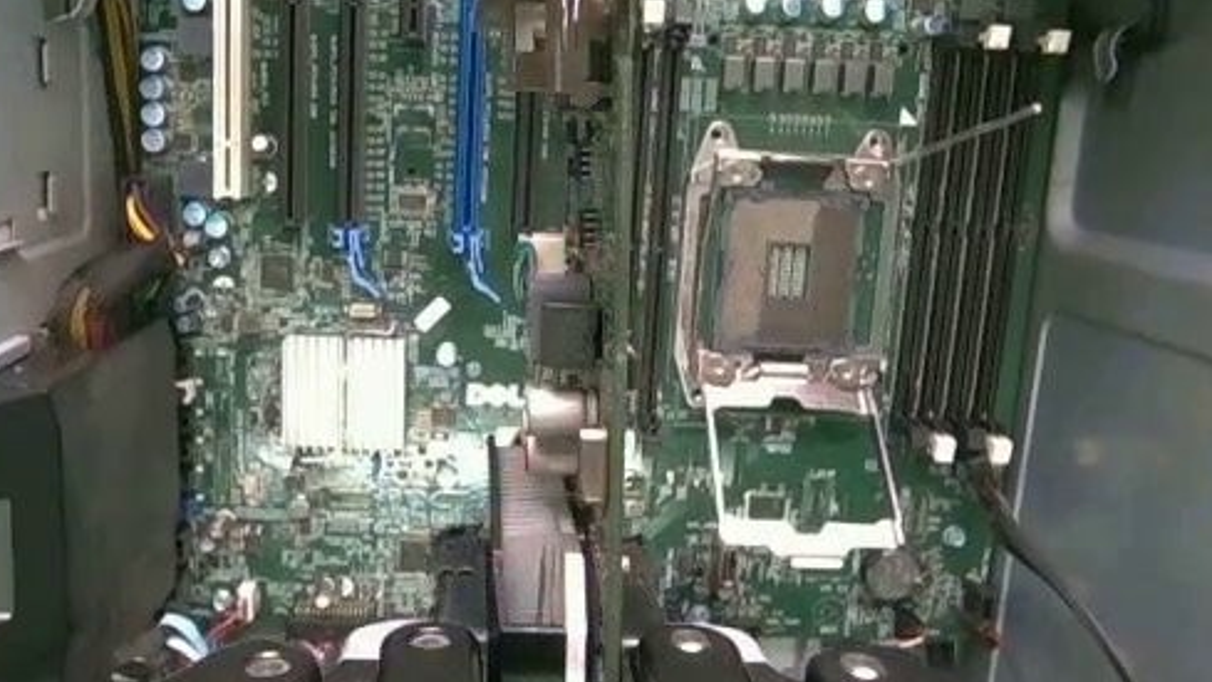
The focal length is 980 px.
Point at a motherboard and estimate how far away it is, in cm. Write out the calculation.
Position in the image: (397, 189)
Edges: (177, 215), (1034, 215)
Size in the image = 1034 - 177 = 857 px
Actual size ≈ 30.4 cm
Distance = focal length · actual size / size in the image = 980 · 30.4 / 857 = 34.8 cm
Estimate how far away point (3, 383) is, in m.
0.24
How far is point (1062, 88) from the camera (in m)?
0.34
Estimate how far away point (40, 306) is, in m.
0.28
